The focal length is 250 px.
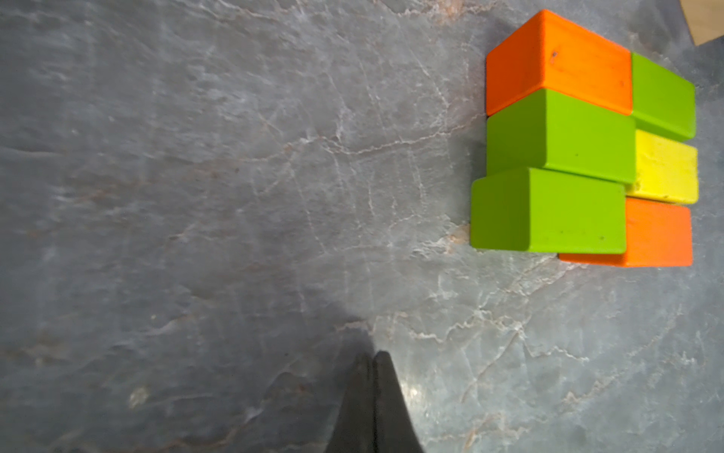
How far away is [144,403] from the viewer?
2.97 inches

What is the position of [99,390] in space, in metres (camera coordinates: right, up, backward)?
(-0.076, -0.045, -0.072)

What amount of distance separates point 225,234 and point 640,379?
0.253 meters

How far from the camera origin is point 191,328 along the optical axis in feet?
0.263

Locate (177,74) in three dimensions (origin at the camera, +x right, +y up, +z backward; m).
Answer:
(-0.060, 0.045, -0.081)

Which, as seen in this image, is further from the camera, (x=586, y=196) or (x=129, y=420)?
(x=586, y=196)

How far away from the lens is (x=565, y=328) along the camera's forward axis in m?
0.140

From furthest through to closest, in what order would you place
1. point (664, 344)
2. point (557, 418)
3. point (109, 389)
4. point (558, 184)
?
point (664, 344)
point (557, 418)
point (558, 184)
point (109, 389)

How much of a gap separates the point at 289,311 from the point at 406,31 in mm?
119

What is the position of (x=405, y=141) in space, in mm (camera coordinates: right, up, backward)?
(18, 33, -109)

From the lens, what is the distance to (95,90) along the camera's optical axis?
0.244ft

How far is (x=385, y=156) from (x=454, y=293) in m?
0.064

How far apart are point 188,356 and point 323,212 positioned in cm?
6.1

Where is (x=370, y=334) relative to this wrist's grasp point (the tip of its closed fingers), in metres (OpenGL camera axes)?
(0.002, 0.009, -0.005)

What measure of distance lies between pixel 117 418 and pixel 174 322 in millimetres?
27

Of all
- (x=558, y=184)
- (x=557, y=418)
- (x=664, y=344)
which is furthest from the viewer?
(x=664, y=344)

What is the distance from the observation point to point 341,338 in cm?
9.6

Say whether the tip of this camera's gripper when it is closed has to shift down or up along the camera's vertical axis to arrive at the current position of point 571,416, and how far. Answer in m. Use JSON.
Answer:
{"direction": "down", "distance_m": 0.048}

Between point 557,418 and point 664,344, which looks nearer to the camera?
point 557,418

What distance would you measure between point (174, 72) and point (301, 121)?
0.134 feet

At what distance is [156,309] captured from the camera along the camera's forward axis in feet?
0.254

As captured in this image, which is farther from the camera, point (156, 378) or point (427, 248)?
point (427, 248)

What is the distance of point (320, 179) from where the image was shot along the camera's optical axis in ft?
0.314

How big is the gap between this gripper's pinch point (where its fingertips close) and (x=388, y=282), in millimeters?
31

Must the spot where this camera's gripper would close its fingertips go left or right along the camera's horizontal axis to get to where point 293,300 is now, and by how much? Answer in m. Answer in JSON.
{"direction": "left", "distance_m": 0.026}

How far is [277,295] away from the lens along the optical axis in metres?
0.089

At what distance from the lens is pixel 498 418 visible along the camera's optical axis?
0.397 feet
